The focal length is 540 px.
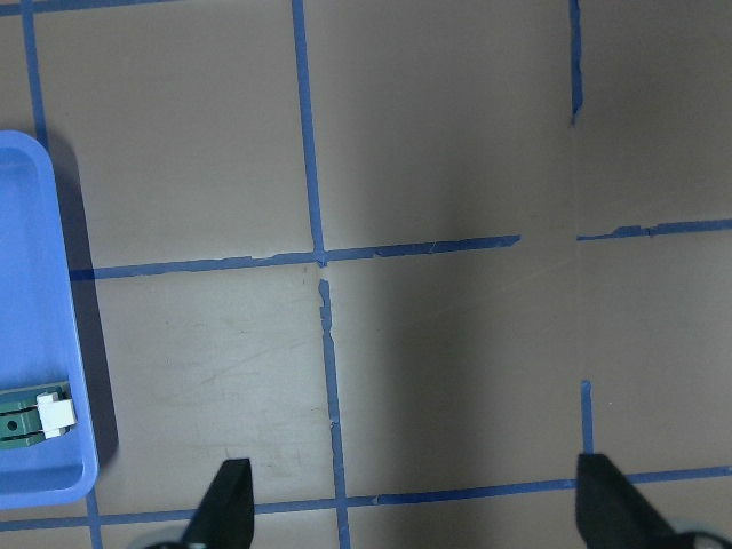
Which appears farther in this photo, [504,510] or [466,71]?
[504,510]

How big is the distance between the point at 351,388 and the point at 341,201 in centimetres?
17.8

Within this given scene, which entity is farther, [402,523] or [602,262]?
[402,523]

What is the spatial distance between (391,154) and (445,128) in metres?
0.052

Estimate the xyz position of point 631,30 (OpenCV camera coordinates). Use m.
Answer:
(0.222, -0.212, 0.459)

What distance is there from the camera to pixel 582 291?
50.2 cm

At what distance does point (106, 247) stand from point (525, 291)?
1.270 ft

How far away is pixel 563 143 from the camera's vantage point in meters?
0.476

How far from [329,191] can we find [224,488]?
0.376 m

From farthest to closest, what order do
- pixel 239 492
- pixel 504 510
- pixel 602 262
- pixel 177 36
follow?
pixel 504 510 > pixel 602 262 > pixel 177 36 > pixel 239 492

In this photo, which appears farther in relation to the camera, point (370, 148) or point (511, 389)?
point (511, 389)

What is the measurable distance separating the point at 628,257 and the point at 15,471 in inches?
24.32

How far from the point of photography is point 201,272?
1.616 feet

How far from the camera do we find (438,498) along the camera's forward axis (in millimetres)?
537

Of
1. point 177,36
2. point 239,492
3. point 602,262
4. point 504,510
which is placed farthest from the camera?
point 504,510

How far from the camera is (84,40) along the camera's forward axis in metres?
0.454

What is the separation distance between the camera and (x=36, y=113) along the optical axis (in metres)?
0.465

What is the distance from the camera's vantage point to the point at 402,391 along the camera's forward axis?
0.517 meters

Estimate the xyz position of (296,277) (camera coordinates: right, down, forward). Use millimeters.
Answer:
(-71, 1, 494)

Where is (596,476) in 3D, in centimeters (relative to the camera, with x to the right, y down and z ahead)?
(5.4, 4.9, 13.0)

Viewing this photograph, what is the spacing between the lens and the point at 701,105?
18.56 inches

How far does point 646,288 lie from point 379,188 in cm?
26.8

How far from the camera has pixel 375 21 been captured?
0.455 metres
